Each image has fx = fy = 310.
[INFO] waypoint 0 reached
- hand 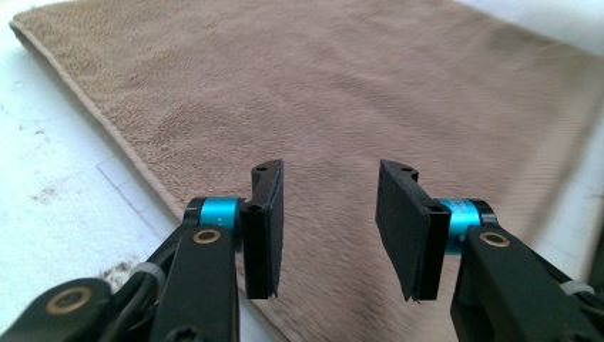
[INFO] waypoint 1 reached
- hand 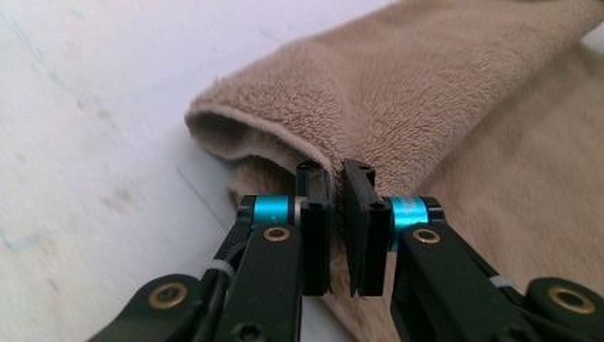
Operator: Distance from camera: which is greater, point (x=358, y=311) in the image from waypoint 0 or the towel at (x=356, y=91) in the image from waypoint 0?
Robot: the towel at (x=356, y=91) in the image from waypoint 0
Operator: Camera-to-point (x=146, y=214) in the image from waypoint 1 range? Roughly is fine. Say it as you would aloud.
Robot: five inches
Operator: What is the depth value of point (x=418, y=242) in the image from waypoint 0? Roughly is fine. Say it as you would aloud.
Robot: three inches
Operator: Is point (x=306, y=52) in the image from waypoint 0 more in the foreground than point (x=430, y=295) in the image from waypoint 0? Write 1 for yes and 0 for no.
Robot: 0
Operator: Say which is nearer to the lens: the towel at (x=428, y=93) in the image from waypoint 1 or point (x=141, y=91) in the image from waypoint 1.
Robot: the towel at (x=428, y=93) in the image from waypoint 1
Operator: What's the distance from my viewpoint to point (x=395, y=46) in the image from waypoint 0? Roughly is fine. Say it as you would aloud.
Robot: eleven inches
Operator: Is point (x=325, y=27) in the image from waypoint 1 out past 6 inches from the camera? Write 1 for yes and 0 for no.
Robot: 1
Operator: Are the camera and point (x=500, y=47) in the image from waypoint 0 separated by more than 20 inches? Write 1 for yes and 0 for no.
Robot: 0
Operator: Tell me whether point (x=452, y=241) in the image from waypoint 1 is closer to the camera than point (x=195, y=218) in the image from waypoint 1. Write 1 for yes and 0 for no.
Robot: 1
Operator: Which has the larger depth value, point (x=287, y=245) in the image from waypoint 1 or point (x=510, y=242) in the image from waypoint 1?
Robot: point (x=510, y=242) in the image from waypoint 1
